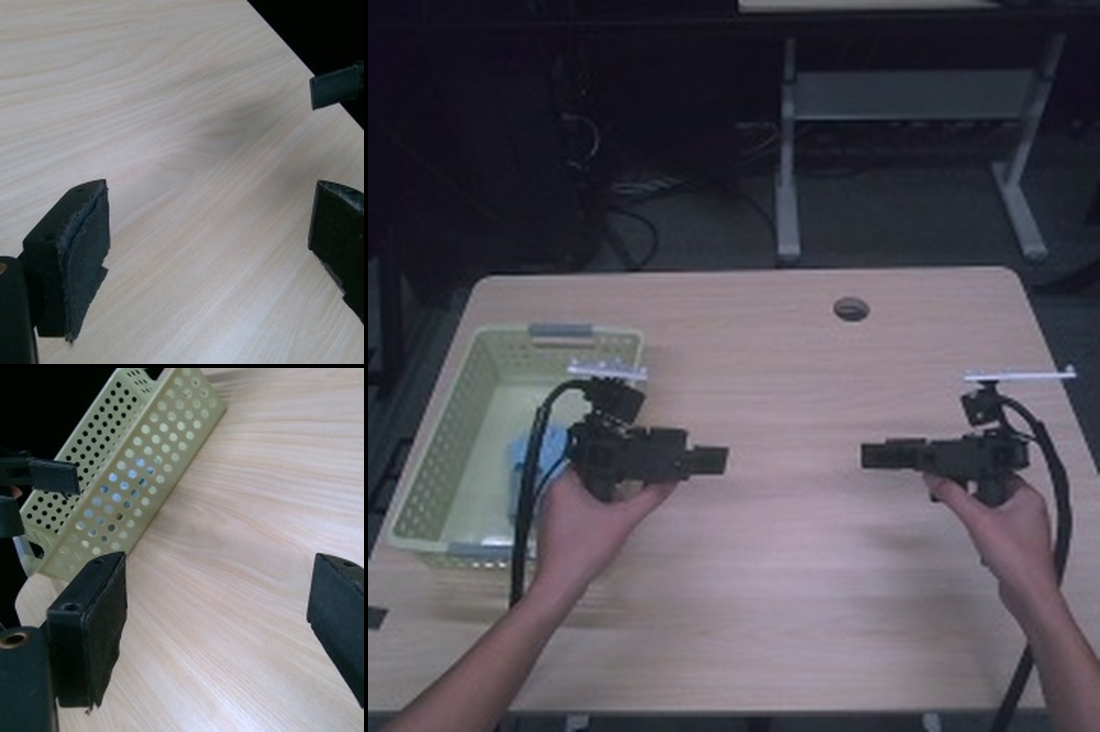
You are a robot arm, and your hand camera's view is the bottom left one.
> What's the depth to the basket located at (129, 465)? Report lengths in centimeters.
roughly 34.6 cm
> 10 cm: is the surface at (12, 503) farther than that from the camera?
yes
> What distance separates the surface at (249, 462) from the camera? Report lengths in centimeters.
roughly 31.2 cm
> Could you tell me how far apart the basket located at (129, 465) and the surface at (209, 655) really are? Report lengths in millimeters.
roughly 210 mm
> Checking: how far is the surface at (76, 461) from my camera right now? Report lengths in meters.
roughly 0.506 m
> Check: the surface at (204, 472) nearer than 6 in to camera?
no
